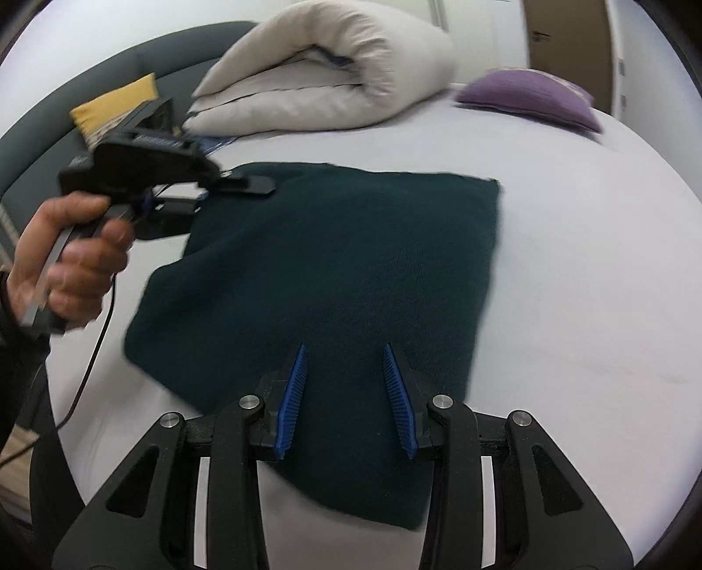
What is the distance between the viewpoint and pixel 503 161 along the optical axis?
308 mm

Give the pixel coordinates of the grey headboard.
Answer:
(57,101)

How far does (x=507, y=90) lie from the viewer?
0.468m

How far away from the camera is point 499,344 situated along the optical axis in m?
0.154

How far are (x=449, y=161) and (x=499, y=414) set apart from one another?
0.321 metres

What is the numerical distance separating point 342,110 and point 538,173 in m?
0.437

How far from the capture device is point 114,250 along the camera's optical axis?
154mm

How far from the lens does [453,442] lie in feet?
0.197

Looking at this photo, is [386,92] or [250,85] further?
[250,85]

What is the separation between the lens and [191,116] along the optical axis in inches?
30.26

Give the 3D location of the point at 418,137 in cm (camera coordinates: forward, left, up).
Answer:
(40.2, -12.6, 25.1)

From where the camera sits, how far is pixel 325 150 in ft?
1.414

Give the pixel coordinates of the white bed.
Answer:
(592,307)

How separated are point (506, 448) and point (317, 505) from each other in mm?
104

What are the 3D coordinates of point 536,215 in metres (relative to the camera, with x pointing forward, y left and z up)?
(0.225, -0.200, 0.072)

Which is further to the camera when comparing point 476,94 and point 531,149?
point 476,94

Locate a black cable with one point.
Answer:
[95, 351]

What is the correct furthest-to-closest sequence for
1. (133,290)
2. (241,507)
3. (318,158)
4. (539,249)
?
(318,158) → (133,290) → (539,249) → (241,507)

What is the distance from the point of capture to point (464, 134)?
1.284ft

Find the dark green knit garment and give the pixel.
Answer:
(333, 280)

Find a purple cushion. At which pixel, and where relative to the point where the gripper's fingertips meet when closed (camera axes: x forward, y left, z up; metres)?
[526,99], offset (0.321, -0.461, 0.508)

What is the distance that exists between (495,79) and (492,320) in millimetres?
704

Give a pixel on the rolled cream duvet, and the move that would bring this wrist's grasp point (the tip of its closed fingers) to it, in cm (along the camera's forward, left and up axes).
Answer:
(324,74), offset (39.4, 5.0, 55.8)
